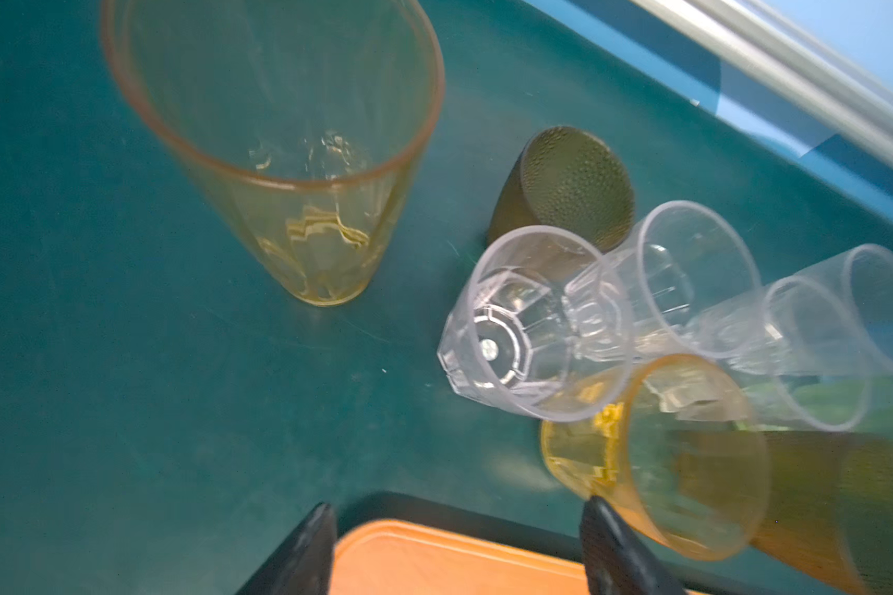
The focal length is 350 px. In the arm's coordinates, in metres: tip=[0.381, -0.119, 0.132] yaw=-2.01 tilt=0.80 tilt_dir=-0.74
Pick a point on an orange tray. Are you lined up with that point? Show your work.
Orange tray: at (393, 557)
Where the gripper would land if lowered straight down: (393, 468)
Gap right in the picture ~ 0.002 m
Gap up in the picture ~ -0.041 m
Picture right, in the arm's axes = (cos(yaw), sin(yaw)) = (cos(-2.01), sin(-2.01)) = (-0.425, -0.905)
Picture up, in the arm's axes = (-sin(yaw), cos(yaw)) = (0.905, -0.425)
Move = gap right * picture right + gap up * picture up = 0.002 * (-0.425, -0.905) + (-0.041) * (0.905, -0.425) = (-0.038, 0.016) m
New position = tip + move = (0.381, -0.119) + (-0.038, 0.016) = (0.343, -0.103) m
Distance to move = sqrt((-0.038)**2 + 0.016**2) = 0.041 m
Lined up (within 0.02 m)? 0.041 >= 0.02, so no
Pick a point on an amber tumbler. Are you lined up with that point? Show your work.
Amber tumbler: at (556, 166)
Where the gripper would land if lowered straight down: (393, 468)
Gap right in the picture ~ 0.088 m
Gap up in the picture ~ 0.168 m
Picture right, in the arm's axes = (cos(yaw), sin(yaw)) = (cos(-2.01), sin(-2.01)) = (-0.425, -0.905)
Picture up, in the arm's axes = (-sin(yaw), cos(yaw)) = (0.905, -0.425)
Move = gap right * picture right + gap up * picture up = 0.088 * (-0.425, -0.905) + 0.168 * (0.905, -0.425) = (0.115, -0.151) m
New position = tip + move = (0.381, -0.119) + (0.115, -0.151) = (0.496, -0.270) m
Distance to move = sqrt(0.115**2 + (-0.151)**2) = 0.190 m
Lined up (within 0.02 m)? 0.190 >= 0.02, so no
